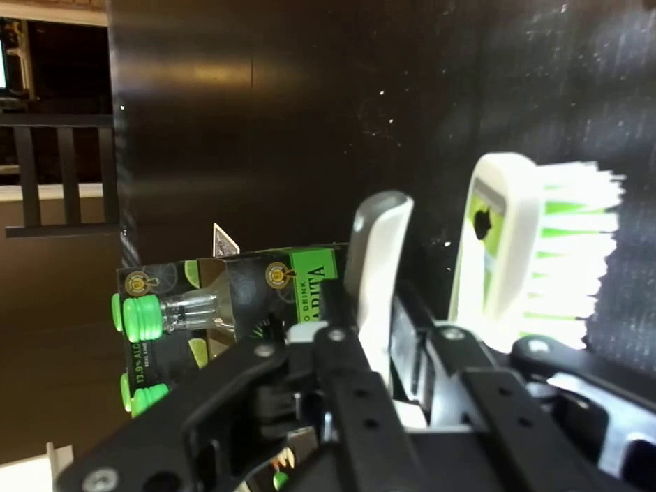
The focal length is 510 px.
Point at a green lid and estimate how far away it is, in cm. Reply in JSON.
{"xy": [142, 316], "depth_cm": 29.3}
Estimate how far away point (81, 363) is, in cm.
246.0
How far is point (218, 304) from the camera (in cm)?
30.9
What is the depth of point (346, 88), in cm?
36.5
